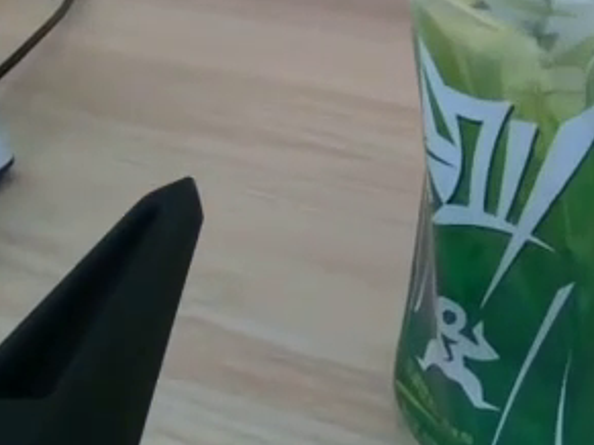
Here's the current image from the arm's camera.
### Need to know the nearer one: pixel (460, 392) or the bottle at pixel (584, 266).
The bottle at pixel (584, 266)

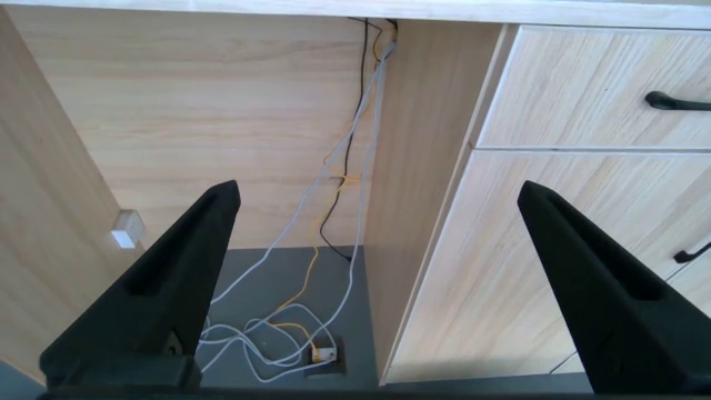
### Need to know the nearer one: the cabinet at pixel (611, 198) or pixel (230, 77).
The cabinet at pixel (611, 198)

